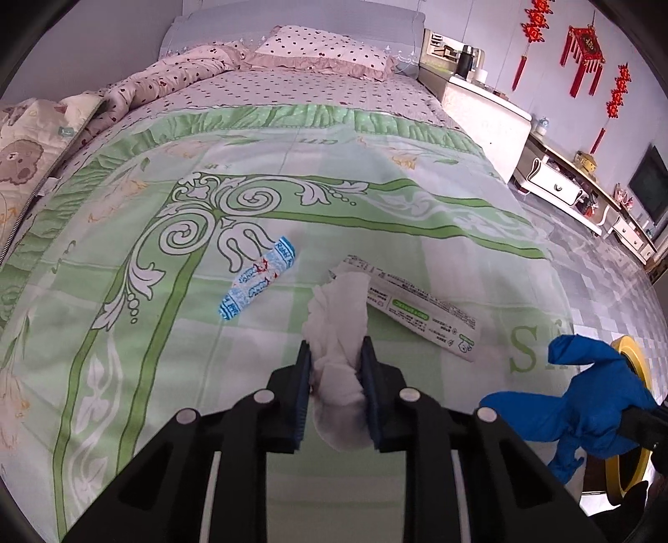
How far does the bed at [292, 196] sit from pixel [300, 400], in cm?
Somewhere around 25.9cm.
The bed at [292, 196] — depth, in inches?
About 11.5in from the camera.
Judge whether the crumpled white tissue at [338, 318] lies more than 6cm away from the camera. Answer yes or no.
Yes.
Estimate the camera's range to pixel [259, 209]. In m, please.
0.271m, roughly.
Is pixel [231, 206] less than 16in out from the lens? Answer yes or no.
Yes.
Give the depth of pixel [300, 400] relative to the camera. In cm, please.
Its depth is about 8.1cm.
